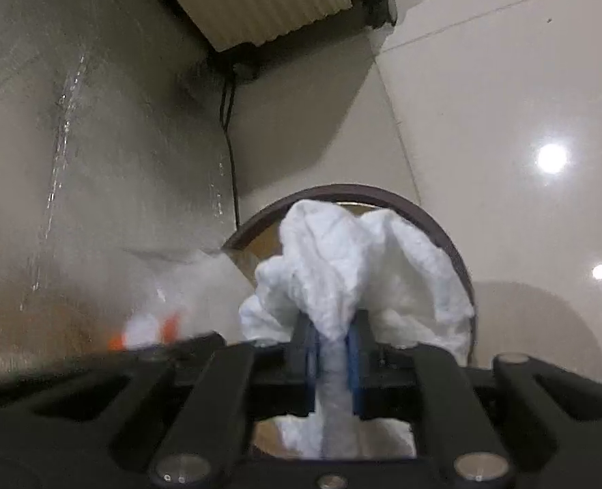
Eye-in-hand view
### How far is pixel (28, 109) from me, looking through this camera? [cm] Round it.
43 cm from the camera.

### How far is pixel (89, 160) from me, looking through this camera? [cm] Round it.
51 cm from the camera.

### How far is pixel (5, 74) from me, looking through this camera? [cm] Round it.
41 cm from the camera.

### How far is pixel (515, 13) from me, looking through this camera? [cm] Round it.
75 cm from the camera.

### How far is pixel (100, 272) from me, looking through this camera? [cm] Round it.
47 cm from the camera.

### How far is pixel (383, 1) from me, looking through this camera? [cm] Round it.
83 cm from the camera.

